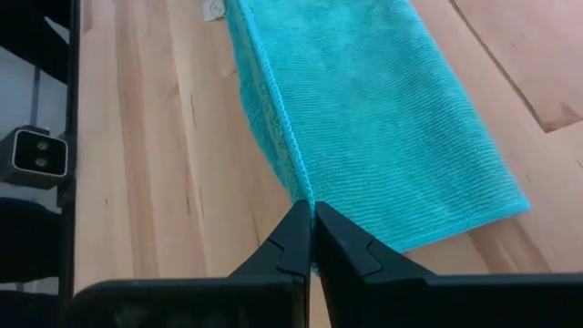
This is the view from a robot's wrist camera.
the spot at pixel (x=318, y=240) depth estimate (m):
0.092
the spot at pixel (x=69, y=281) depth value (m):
0.262
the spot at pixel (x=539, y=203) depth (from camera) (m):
0.148
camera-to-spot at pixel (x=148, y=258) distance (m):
0.235
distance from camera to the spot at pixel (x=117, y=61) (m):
0.329
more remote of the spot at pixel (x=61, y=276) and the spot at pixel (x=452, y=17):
spot at pixel (x=61, y=276)
